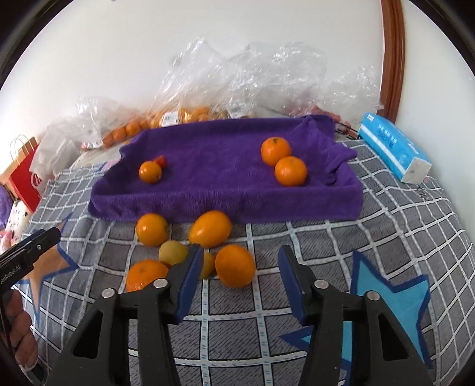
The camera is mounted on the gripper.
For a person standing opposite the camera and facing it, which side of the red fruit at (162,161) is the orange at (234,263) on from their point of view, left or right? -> Left.
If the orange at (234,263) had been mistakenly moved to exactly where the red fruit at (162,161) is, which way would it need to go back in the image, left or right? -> Right.
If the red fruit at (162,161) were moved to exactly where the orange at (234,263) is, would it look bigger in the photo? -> Yes.
